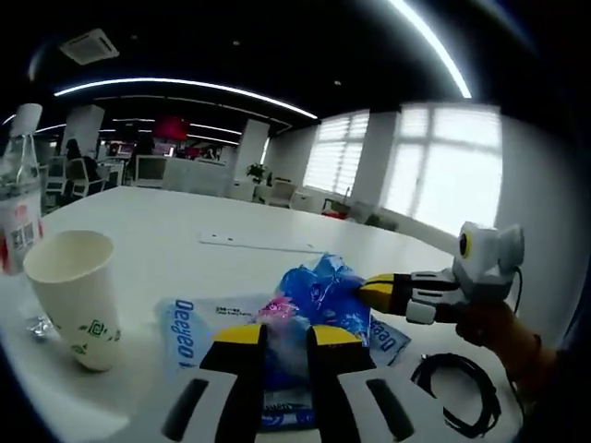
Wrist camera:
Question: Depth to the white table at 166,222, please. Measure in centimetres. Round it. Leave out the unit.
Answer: 38

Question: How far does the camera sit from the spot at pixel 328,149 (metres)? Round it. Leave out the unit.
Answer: 3.96

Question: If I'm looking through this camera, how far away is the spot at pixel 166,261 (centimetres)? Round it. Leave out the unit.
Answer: 24

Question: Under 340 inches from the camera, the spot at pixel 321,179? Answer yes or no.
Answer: Yes

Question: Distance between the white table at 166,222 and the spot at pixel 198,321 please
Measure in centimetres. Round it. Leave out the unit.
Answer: 33

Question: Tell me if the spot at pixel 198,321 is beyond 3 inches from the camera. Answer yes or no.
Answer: Yes

